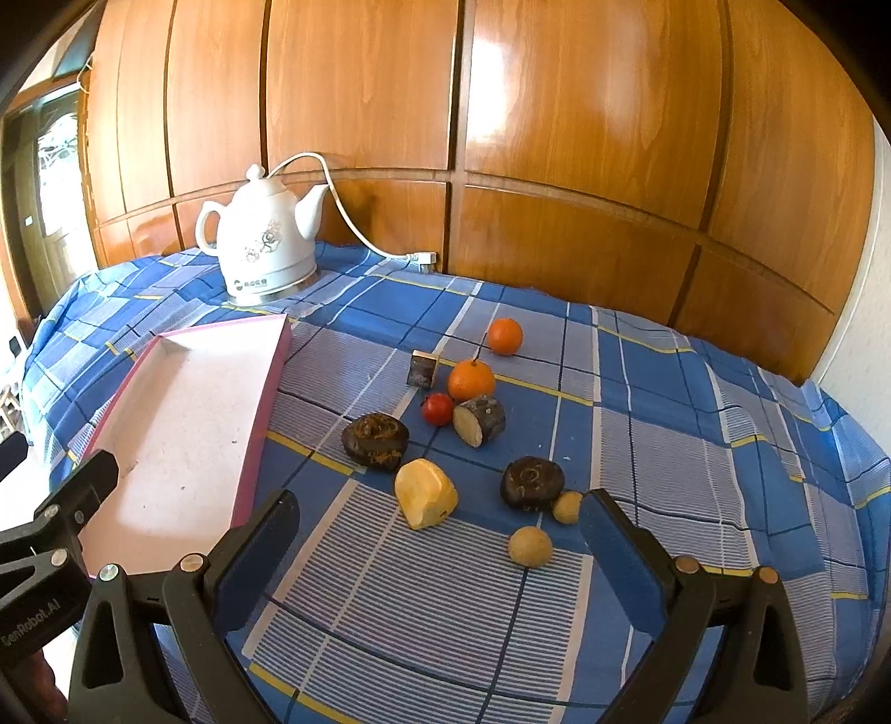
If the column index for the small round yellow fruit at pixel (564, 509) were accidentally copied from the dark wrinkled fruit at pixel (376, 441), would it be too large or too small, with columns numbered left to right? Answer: too small
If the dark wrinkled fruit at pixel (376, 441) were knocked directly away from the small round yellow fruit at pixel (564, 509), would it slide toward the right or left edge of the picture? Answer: left
